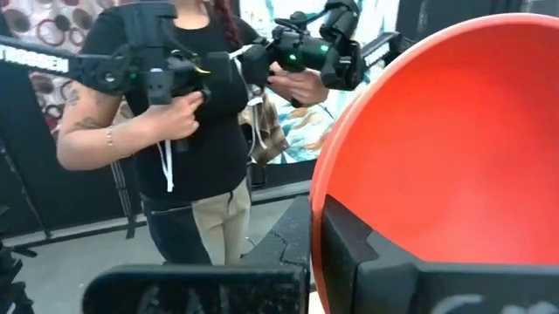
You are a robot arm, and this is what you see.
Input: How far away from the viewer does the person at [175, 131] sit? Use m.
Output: about 0.490 metres
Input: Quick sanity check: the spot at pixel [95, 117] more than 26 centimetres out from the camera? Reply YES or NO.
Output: YES
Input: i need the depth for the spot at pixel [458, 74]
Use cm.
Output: about 12.7 centimetres
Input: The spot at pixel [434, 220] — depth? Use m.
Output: about 0.152 metres
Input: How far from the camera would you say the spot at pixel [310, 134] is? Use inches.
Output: about 87.8 inches
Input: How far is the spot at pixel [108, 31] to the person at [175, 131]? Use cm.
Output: about 26.4 centimetres
